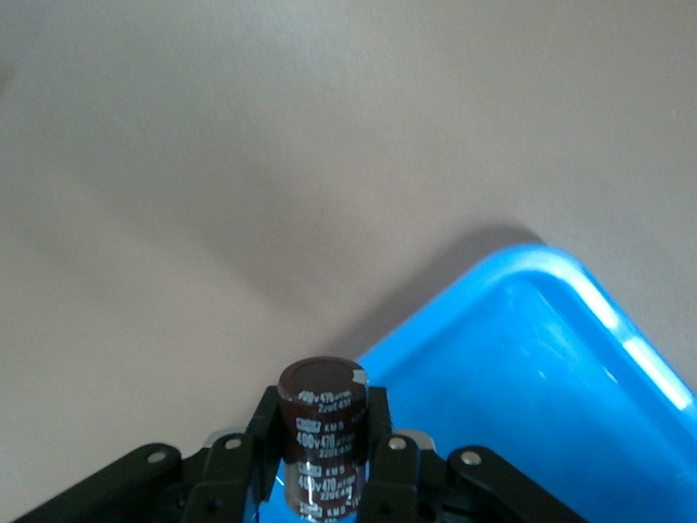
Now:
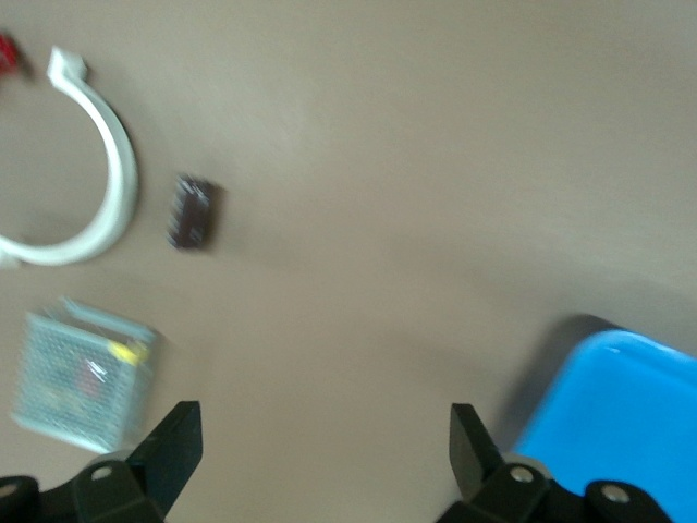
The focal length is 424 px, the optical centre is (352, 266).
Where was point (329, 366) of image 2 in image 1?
[143, 163]
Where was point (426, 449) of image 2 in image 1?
[230, 332]
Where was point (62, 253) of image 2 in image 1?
out of view
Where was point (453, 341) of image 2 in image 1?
[318, 192]
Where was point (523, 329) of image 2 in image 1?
[420, 213]
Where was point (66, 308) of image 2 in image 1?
out of view
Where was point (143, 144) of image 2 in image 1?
out of view
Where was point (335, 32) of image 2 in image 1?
out of view
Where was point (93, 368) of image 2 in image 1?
out of view
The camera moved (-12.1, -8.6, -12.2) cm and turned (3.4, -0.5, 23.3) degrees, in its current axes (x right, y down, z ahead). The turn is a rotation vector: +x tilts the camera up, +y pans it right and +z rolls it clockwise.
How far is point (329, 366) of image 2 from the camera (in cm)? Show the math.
Same point in image 1: (143, 163)
Lens distortion: small
With the camera's turn undone = (143, 163) rotated by (-3.4, 0.5, -23.3) degrees = (130, 278)
Disparity in x = 130 - 329 = -199 px
Pixels from centre = 130 - 352 = -222 px
Depth = (focal length * move right - pixels from centre * move ahead) / disparity = (424 * (-12.1) - (-222) * (-12.2)) / (-199) = (-5130.4 - 2708.4) / (-199) = -7838.8 / (-199) = 39.4 cm
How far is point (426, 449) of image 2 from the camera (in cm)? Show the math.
Same point in image 1: (230, 332)
Lens distortion: small
With the camera's turn undone = (230, 332) rotated by (-3.4, 0.5, -23.3) degrees = (274, 400)
Disparity in x = 274 - 426 = -152 px
Pixels from centre = 274 - 352 = -78 px
Depth = (focal length * move right - pixels from centre * move ahead) / disparity = (424 * (-12.1) - (-78) * (-12.2)) / (-152) = (-5130.4 - 951.6) / (-152) = -6082 / (-152) = 40.0 cm
